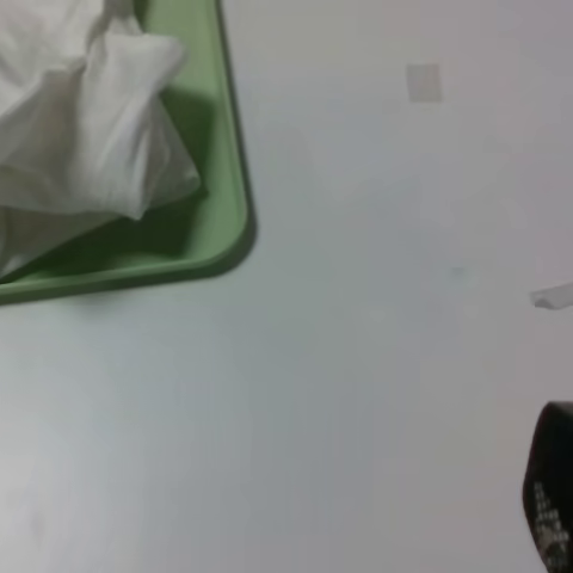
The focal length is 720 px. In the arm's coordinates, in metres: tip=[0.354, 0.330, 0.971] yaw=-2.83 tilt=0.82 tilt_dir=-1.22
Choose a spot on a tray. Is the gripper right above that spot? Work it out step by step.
Tray: pixel (222, 179)
Where the gripper would land: (229, 562)
Error right in the picture ≈ 0.002 m
Error up in the picture ≈ 0.209 m
Picture right, in the arm's axes = (cos(yaw), sin(yaw)) = (cos(-2.83), sin(-2.83)) = (-0.952, -0.307)
Picture up, in the arm's axes = (-sin(yaw), cos(yaw)) = (0.307, -0.952)
Move = error right × picture right + error up × picture up = 0.002 × (-0.952, -0.307) + 0.209 × (0.307, -0.952) = (0.062, -0.200) m
Goal = tip + move = (0.354, 0.330) + (0.062, -0.200) = (0.416, 0.130) m
Distance to move = √(0.062² + (-0.200)²) = 0.209 m
Lined up (within 0.02 m)? 0.209 ≥ 0.02, so no
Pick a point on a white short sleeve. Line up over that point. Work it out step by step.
White short sleeve: pixel (24, 130)
Where the gripper would land: (229, 562)
Error right in the picture ≈ -0.085 m
Error up in the picture ≈ 0.174 m
Picture right, in the arm's axes = (cos(yaw), sin(yaw)) = (cos(-2.83), sin(-2.83)) = (-0.952, -0.307)
Picture up, in the arm's axes = (-sin(yaw), cos(yaw)) = (0.307, -0.952)
Move = error right × picture right + error up × picture up = -0.085 × (-0.952, -0.307) + 0.174 × (0.307, -0.952) = (0.134, -0.140) m
Goal = tip + move = (0.354, 0.330) + (0.134, -0.140) = (0.488, 0.190) m
Distance to move = √(0.134² + (-0.140)²) = 0.194 m
Lined up to begin with (within 0.02 m)? 0.194 ≥ 0.02, so no
